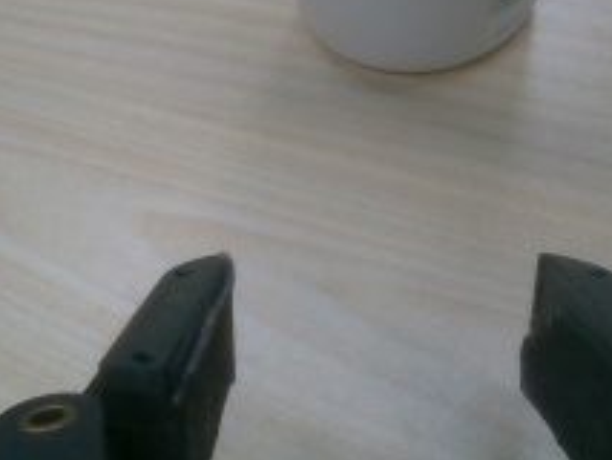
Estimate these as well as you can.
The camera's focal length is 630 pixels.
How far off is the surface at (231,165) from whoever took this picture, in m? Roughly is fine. The depth is 0.17 metres.
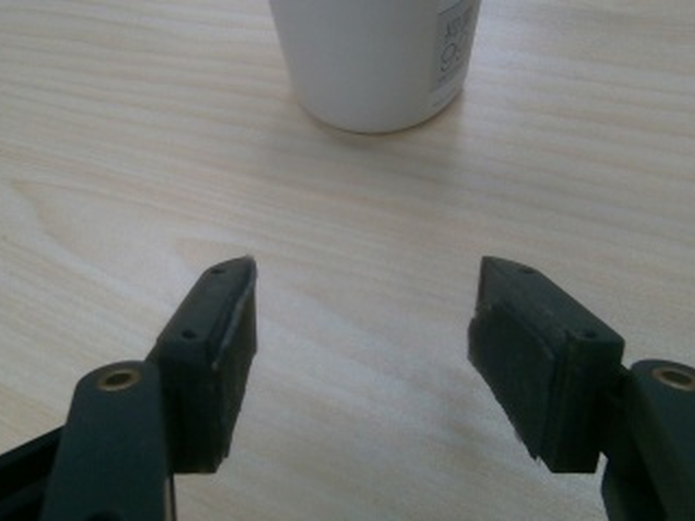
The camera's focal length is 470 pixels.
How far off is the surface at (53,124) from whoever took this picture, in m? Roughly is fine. The depth is 0.20 metres.
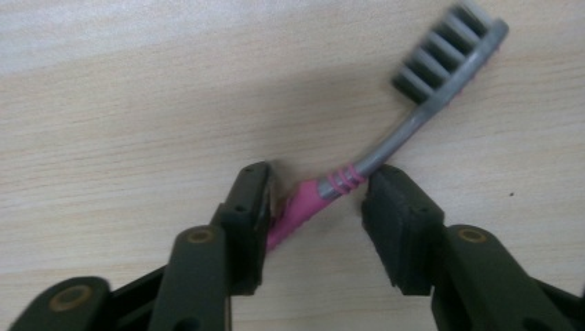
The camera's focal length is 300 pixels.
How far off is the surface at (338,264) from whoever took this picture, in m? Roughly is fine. The depth is 0.13 metres.
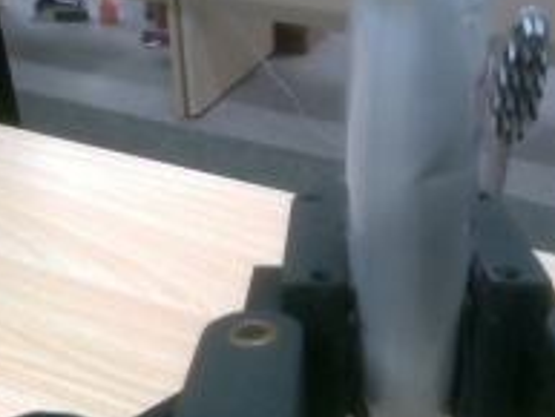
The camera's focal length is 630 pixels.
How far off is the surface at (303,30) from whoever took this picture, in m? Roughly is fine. The depth is 2.16 metres.
